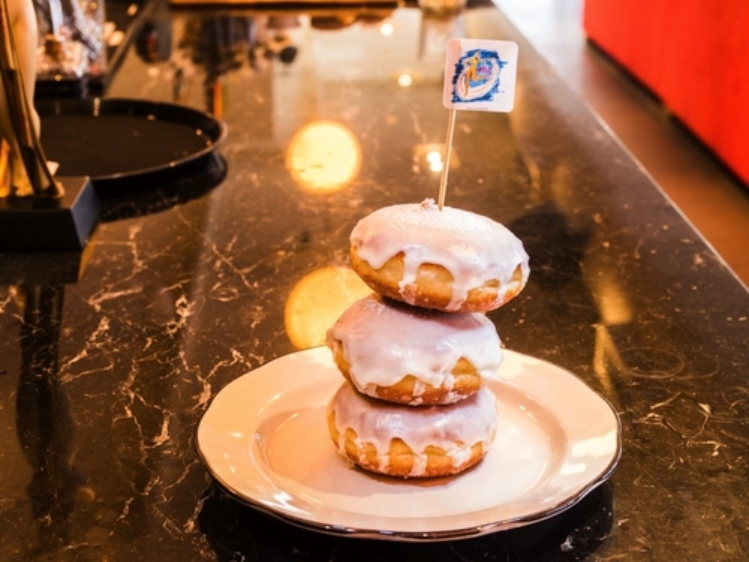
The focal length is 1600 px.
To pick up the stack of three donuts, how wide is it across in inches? Roughly 3.5 in
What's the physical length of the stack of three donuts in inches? Roughly 5.5 in
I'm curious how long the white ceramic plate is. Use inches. Roughly 8.8 in
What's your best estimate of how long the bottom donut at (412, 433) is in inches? Roughly 3.4 in
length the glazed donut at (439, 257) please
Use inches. Roughly 3.6 in
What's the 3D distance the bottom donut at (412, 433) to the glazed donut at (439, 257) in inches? Roughly 3.9 in
